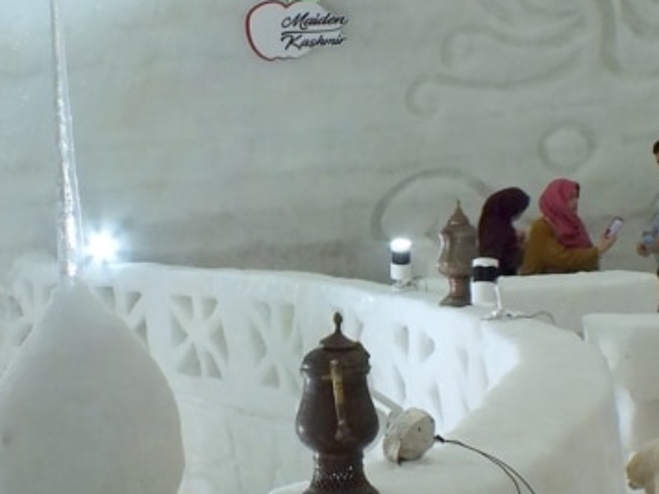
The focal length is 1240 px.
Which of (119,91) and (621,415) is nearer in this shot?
(621,415)

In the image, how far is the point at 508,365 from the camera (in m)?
3.45

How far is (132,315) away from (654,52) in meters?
4.09

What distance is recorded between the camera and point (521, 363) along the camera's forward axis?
3.14m

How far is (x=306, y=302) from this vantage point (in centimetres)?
588

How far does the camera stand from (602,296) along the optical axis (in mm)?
5609

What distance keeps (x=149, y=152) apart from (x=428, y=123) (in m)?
2.01

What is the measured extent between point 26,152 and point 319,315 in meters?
3.55

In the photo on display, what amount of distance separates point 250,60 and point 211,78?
1.00 feet

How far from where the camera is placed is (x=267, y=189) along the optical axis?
29.5 ft

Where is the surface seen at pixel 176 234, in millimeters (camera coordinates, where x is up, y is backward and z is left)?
(91, -8987, 1104)

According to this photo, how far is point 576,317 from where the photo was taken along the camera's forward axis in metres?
5.58

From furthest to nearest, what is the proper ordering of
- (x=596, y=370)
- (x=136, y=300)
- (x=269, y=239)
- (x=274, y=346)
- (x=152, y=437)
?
(x=269, y=239), (x=136, y=300), (x=274, y=346), (x=596, y=370), (x=152, y=437)

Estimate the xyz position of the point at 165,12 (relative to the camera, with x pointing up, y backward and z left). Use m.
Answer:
(1.60, -8.52, 1.12)

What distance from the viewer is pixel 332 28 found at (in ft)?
28.9

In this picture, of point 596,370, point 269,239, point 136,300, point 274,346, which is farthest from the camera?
point 269,239

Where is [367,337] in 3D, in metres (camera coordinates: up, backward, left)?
(-0.38, -5.22, -0.16)

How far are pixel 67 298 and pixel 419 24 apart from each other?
7.74 m

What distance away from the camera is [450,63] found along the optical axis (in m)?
8.93

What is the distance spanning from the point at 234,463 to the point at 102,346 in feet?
18.2

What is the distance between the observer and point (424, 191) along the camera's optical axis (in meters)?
8.95

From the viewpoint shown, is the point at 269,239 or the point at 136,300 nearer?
the point at 136,300

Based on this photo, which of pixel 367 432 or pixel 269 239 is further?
pixel 269 239
